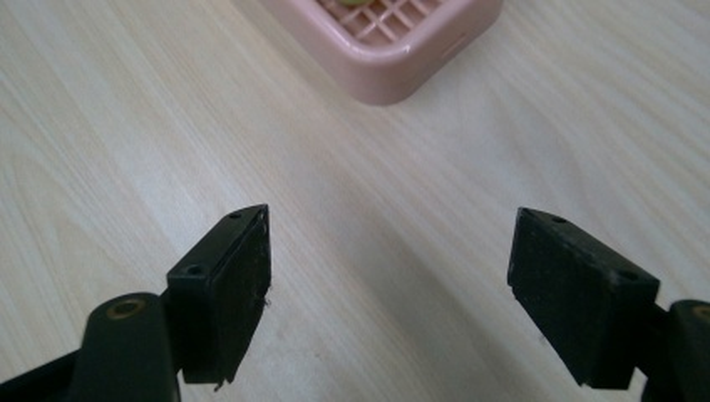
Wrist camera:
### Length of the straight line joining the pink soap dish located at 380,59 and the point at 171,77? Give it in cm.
About 10.7 centimetres.

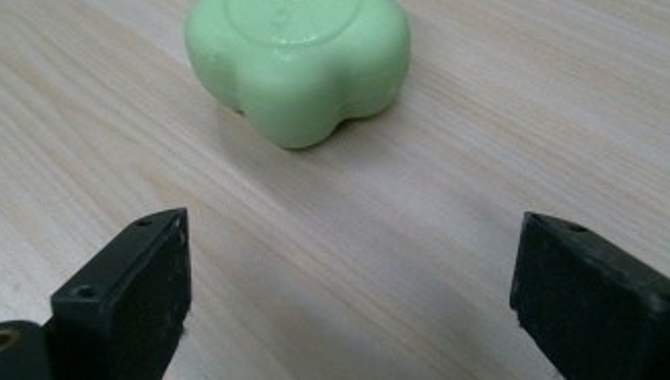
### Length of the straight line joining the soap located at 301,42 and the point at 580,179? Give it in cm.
About 9.2 centimetres.

